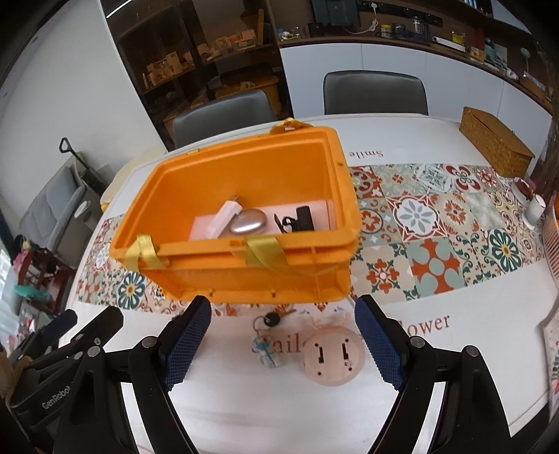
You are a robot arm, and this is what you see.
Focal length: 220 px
Of the two, the spot at pixel x=244, y=383 and the spot at pixel x=183, y=145, the one nearest the camera is the spot at pixel x=244, y=383.
Checking the spot at pixel x=176, y=341 against the spot at pixel x=375, y=153, the farther from the camera turns out to be the spot at pixel x=375, y=153.
The spot at pixel x=283, y=113 has a depth from the camera of 113.9 centimeters.
The camera is separated from the spot at pixel x=347, y=153 by 45.5 centimeters.
Looking through the camera, the spot at pixel x=462, y=311 is about 21.6 centimeters away.
